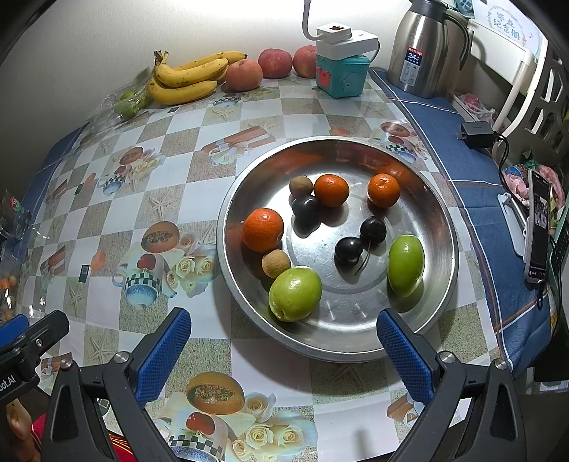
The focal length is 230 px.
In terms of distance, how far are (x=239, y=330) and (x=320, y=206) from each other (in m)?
0.140

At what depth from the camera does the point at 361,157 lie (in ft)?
0.823

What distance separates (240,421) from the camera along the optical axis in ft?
0.433

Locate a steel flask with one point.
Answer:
(420, 49)

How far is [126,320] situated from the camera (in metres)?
0.183

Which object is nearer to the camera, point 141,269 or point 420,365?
point 420,365

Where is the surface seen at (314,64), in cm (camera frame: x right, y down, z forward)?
(6.2, -34.7, 37.0)

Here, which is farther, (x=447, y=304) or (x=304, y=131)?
(x=304, y=131)

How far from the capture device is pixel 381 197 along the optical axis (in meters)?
0.216

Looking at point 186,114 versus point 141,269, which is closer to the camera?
point 141,269

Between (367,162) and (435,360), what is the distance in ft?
0.774

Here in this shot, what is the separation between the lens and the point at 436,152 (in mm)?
287

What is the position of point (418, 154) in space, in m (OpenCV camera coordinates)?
(0.200, -0.118, 0.281)

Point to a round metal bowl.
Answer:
(442, 229)

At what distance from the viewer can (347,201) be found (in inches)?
9.54

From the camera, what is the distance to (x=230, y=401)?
0.144 metres

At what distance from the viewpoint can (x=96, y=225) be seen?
247 mm

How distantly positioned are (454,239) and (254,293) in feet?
0.662

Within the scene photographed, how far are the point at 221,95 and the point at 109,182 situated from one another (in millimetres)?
264
